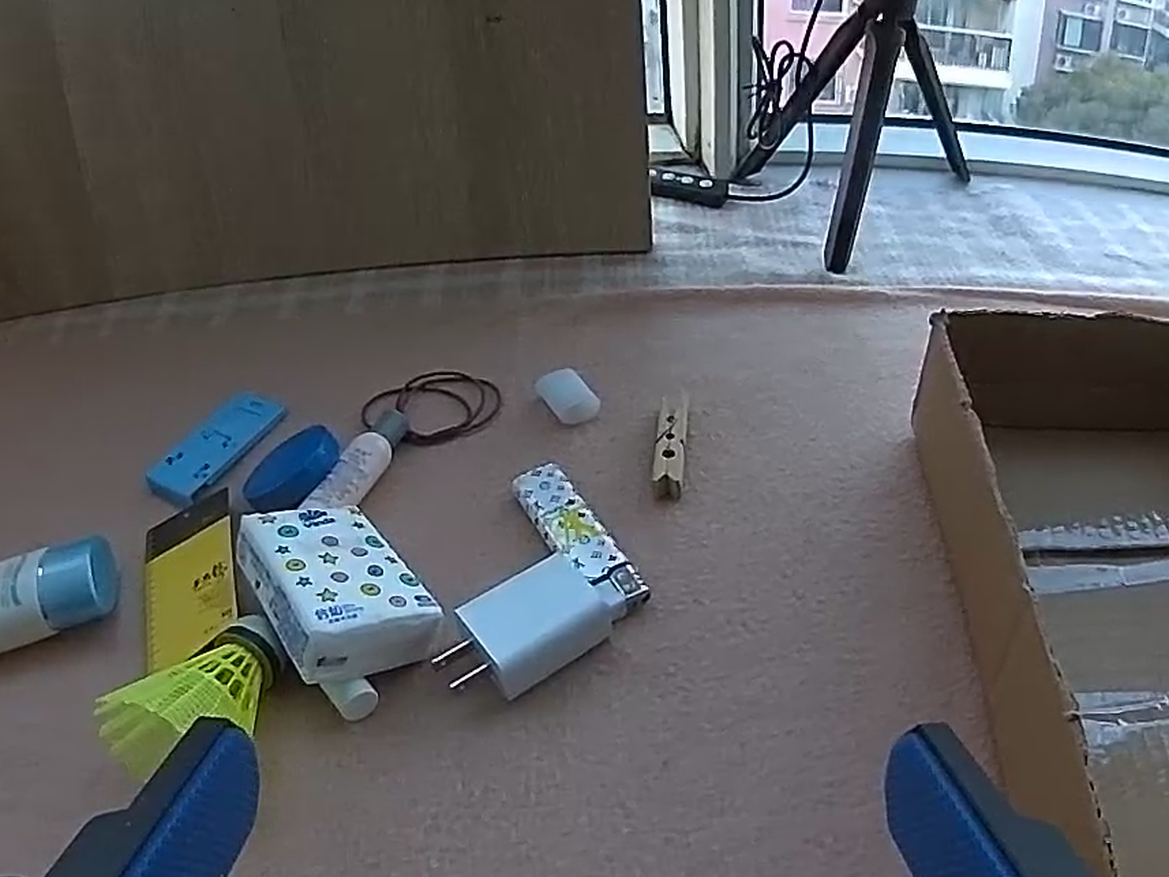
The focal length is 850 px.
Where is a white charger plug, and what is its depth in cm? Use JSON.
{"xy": [544, 617], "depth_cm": 28.5}
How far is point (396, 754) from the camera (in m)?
0.27
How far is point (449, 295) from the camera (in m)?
0.46
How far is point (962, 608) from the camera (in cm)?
28.6
